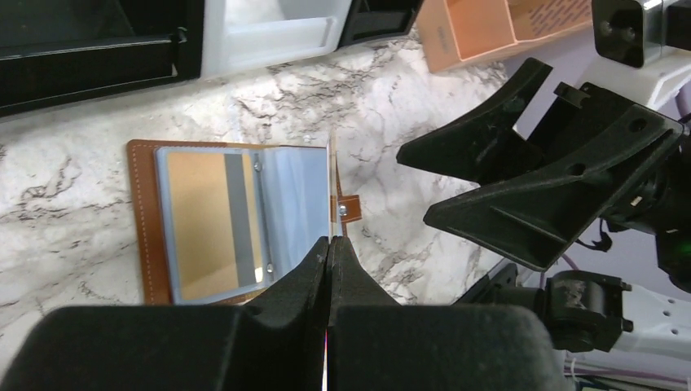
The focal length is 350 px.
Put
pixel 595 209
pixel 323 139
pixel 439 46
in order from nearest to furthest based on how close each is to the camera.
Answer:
1. pixel 595 209
2. pixel 323 139
3. pixel 439 46

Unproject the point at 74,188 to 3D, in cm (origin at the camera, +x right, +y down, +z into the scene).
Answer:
(-13.7, -0.6, 17.5)

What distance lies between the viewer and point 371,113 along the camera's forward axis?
1.156ft

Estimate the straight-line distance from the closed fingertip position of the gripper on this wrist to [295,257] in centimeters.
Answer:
11.2

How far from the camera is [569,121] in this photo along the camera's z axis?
0.226 meters

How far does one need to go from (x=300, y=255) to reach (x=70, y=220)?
13.6 cm

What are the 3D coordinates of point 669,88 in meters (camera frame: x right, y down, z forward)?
(0.179, -0.062, 0.195)

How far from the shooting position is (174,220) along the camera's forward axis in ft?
0.656

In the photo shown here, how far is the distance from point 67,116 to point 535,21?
0.673 meters

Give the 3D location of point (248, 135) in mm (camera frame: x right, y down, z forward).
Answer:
(-71, -46, 250)

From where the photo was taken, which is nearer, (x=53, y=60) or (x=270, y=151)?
(x=53, y=60)

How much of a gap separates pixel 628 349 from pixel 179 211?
1.523 feet

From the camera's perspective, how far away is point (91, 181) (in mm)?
180

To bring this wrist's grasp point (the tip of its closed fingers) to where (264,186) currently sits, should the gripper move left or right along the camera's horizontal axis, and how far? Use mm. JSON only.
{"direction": "left", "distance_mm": 50}

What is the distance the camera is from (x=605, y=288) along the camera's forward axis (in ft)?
1.310

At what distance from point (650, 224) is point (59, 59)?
1.142 feet

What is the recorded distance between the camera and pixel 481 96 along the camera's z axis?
0.561 meters

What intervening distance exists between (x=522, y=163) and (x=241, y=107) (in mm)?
203

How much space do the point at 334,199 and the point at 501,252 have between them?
0.131m

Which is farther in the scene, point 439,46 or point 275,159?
point 439,46

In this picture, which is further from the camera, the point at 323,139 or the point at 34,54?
the point at 323,139

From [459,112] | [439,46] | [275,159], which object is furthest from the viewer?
[459,112]

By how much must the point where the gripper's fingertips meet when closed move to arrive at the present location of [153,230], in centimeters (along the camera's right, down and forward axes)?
(-10.1, -0.1, 4.5)

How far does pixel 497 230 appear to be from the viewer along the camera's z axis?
20.7 centimetres

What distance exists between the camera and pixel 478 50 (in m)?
0.450

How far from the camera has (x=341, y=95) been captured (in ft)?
1.064

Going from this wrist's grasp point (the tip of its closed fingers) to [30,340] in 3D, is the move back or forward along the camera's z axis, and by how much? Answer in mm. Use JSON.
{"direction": "back", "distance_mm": 117}
